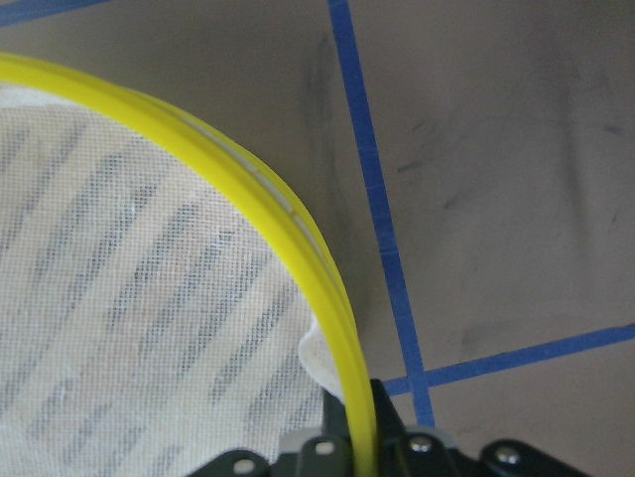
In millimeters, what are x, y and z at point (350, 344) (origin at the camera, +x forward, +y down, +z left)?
(121, 29, -7)

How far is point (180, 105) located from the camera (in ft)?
0.763

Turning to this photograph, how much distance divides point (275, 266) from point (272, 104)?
117 millimetres

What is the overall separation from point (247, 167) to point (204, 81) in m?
0.130

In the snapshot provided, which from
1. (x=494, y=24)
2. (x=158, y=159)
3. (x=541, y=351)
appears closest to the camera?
(x=158, y=159)

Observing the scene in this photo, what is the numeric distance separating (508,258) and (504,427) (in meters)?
0.100

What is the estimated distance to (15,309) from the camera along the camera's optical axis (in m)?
0.149

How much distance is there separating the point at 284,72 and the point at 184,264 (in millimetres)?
126

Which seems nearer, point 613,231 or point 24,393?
point 24,393

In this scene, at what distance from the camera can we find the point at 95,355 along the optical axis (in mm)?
152

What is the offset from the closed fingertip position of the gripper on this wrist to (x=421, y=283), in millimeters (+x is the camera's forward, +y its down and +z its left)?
(92, -34, -43)

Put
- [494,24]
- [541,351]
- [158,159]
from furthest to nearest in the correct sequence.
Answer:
[541,351], [494,24], [158,159]

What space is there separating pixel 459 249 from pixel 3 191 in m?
0.205

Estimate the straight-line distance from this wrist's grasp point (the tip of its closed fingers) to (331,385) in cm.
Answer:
2.2

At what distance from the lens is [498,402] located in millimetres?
264

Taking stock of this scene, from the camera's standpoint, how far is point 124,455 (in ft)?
0.517

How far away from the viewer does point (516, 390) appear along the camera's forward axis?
263 mm

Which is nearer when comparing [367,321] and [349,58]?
[349,58]

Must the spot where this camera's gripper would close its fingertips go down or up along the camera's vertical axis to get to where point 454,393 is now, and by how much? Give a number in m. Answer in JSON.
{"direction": "down", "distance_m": 0.030}

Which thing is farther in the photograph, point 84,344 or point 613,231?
point 613,231

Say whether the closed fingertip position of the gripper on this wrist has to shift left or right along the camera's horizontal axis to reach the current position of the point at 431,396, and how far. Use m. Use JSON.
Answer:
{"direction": "right", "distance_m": 0.051}

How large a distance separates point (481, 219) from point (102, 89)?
7.72 inches

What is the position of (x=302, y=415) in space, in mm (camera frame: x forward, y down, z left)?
(155, 61, 7)

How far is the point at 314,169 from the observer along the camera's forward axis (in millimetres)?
239

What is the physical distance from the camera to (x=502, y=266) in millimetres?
251

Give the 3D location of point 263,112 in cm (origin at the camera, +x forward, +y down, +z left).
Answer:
(23.4, -6.3, 3.1)

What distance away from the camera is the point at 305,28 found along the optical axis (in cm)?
22.8
